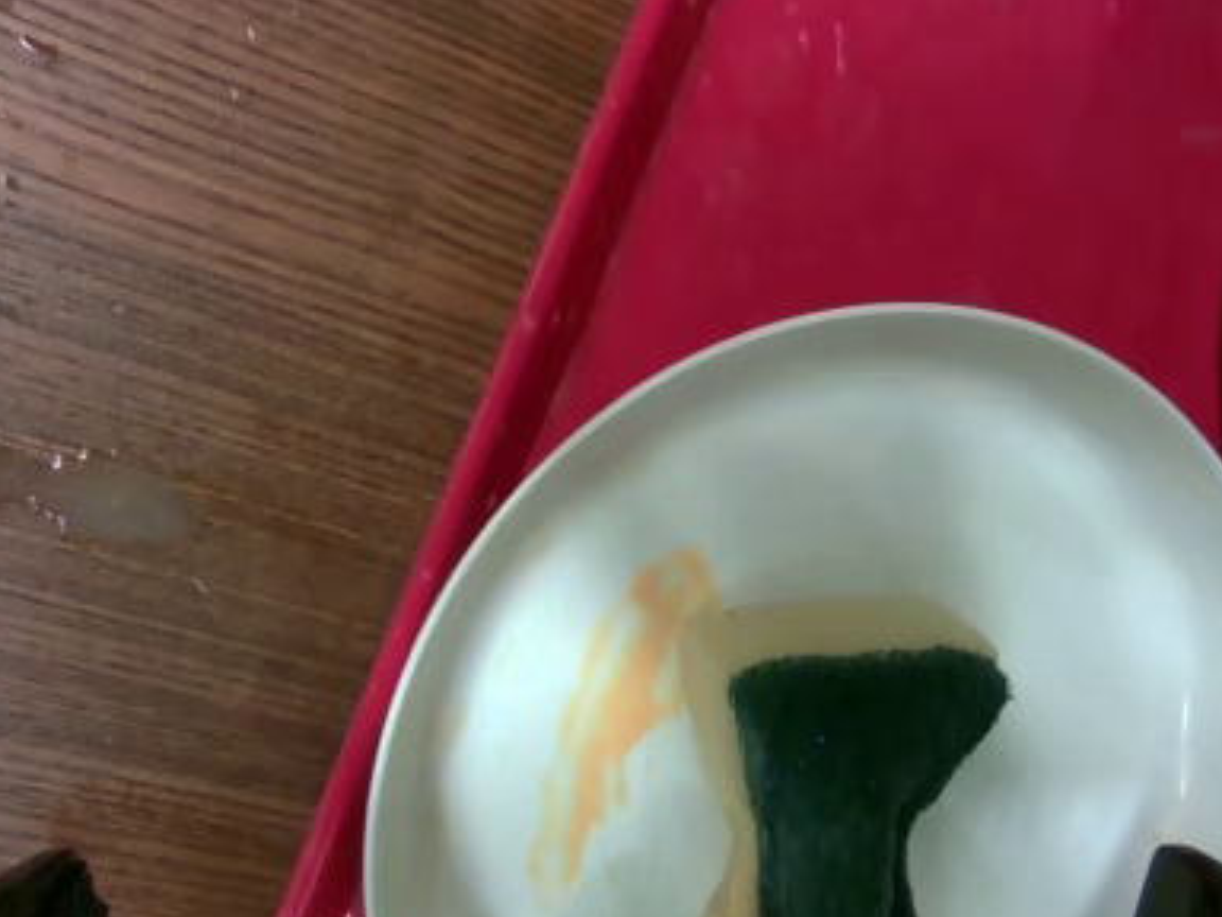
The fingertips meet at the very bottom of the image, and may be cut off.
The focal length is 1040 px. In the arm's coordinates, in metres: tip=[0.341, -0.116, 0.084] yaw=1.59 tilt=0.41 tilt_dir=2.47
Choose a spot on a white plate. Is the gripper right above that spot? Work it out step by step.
White plate: at (892, 447)
Where the gripper would land: (480, 660)
Offset right in the image: about 0.077 m
Offset up in the image: about 0.038 m
Image right, in the arm's axes = (cos(yaw), sin(yaw)) = (cos(1.59), sin(1.59)) = (-0.019, 1.000)
Image up, in the arm's axes = (-sin(yaw), cos(yaw)) = (-1.000, -0.019)
Move = offset right * image right + offset up * image up = 0.077 * (-0.019, 1.000) + 0.038 * (-1.000, -0.019) = (-0.039, 0.076) m
Goal = tip + move = (0.341, -0.116) + (-0.039, 0.076) = (0.302, -0.040) m
Length of the move = sqrt((-0.039)^2 + 0.076^2) = 0.085 m
Lined up (within 0.02 m)? 0.085 >= 0.02, so no
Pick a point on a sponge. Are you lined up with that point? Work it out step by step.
Sponge: at (851, 714)
Where the gripper would land: (480, 660)
Offset right in the image: about 0.070 m
Offset up in the image: about -0.013 m
Image right, in the arm's axes = (cos(yaw), sin(yaw)) = (cos(1.59), sin(1.59)) = (-0.019, 1.000)
Image up, in the arm's axes = (-sin(yaw), cos(yaw)) = (-1.000, -0.019)
Move = offset right * image right + offset up * image up = 0.070 * (-0.019, 1.000) + (-0.013) * (-1.000, -0.019) = (0.012, 0.070) m
Goal = tip + move = (0.341, -0.116) + (0.012, 0.070) = (0.353, -0.046) m
Length of the move = sqrt(0.012^2 + 0.070^2) = 0.071 m
Lined up (within 0.02 m)? 0.071 >= 0.02, so no
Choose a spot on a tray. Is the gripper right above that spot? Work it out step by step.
Tray: at (962, 135)
Where the gripper would land: (480, 660)
Offset right in the image: about 0.091 m
Offset up in the image: about 0.095 m
Image right, in the arm's axes = (cos(yaw), sin(yaw)) = (cos(1.59), sin(1.59)) = (-0.019, 1.000)
Image up, in the arm's axes = (-sin(yaw), cos(yaw)) = (-1.000, -0.019)
Move = offset right * image right + offset up * image up = 0.091 * (-0.019, 1.000) + 0.095 * (-1.000, -0.019) = (-0.097, 0.089) m
Goal = tip + move = (0.341, -0.116) + (-0.097, 0.089) = (0.244, -0.027) m
Length of the move = sqrt((-0.097)^2 + 0.089^2) = 0.132 m
Lined up (within 0.02 m)? 0.132 >= 0.02, so no
